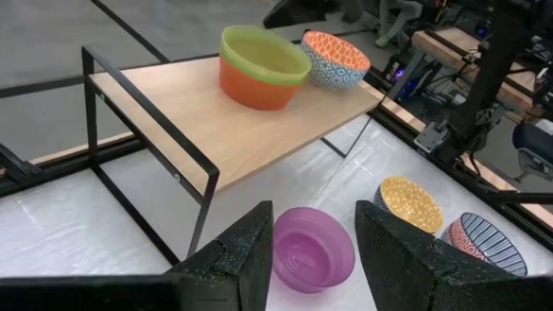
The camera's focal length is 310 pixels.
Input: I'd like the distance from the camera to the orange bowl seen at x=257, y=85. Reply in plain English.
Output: Around 37cm.
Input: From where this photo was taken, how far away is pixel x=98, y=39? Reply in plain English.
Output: 212cm from the camera.
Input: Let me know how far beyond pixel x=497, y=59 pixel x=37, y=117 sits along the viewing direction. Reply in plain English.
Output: by 92cm
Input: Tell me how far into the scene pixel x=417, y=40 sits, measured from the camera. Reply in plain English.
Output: It's 191cm away.
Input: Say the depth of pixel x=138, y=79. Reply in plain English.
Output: About 35cm from the camera.
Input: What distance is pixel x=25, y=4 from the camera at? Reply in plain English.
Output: Its depth is about 210cm.
